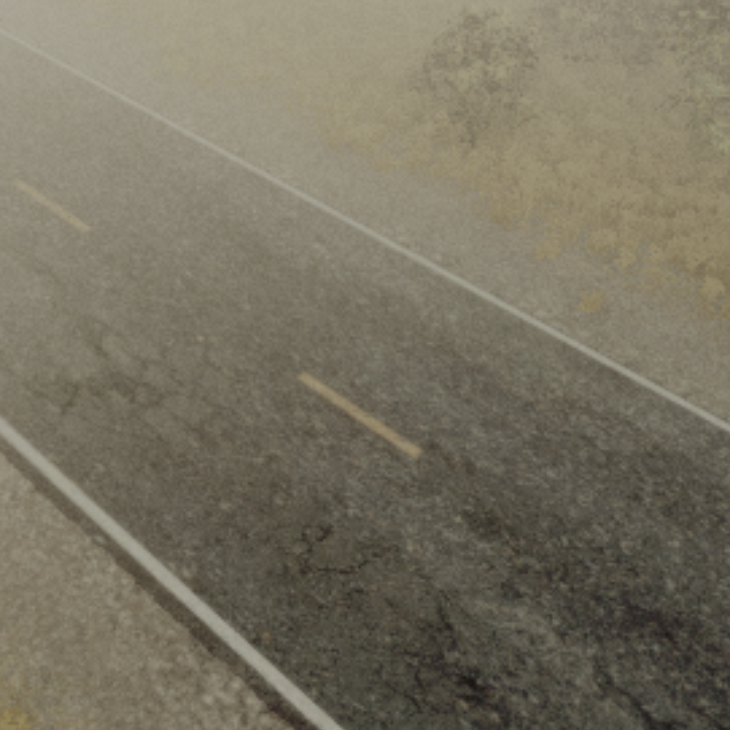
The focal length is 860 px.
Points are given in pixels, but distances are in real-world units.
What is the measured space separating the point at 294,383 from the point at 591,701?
19.0 ft

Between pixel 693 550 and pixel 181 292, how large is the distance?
8.57m

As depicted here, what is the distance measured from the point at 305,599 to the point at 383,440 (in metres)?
2.66

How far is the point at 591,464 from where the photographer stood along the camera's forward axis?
41.6ft

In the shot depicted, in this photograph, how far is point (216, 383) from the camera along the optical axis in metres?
13.1

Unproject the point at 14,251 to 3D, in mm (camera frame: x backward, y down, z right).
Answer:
(-14715, -2042, -6260)

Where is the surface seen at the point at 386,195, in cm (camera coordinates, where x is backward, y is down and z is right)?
(-1707, -344, 37)

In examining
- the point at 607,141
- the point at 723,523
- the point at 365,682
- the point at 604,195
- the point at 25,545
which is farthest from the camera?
the point at 607,141

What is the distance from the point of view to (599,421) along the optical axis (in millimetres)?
13276

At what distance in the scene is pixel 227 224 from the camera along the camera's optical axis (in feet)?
51.5

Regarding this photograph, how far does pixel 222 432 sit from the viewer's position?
12.5m

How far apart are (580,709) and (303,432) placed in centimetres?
496

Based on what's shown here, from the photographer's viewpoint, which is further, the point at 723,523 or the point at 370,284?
the point at 370,284

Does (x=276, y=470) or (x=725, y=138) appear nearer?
(x=276, y=470)

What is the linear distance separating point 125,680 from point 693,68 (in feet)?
49.3

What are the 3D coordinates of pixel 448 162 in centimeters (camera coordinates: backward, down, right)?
(-1741, -416, 163)

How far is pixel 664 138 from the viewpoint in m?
18.9

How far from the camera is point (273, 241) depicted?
50.8 feet

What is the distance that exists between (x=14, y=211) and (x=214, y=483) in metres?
7.24

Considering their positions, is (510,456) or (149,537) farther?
(510,456)

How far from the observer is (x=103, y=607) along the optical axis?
427 inches

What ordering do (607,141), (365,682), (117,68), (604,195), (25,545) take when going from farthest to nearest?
(117,68) → (607,141) → (604,195) → (25,545) → (365,682)

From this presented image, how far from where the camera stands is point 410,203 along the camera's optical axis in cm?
1696
